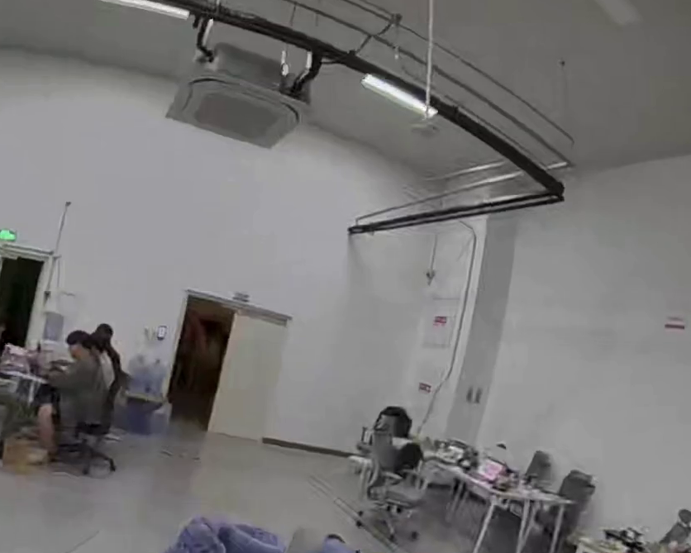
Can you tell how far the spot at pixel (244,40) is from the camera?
about 540cm
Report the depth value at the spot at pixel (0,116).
about 550cm
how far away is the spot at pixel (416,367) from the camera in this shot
about 832cm
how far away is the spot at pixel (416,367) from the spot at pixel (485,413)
about 148cm
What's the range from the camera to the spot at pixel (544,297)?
about 737cm
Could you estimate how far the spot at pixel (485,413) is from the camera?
about 754cm
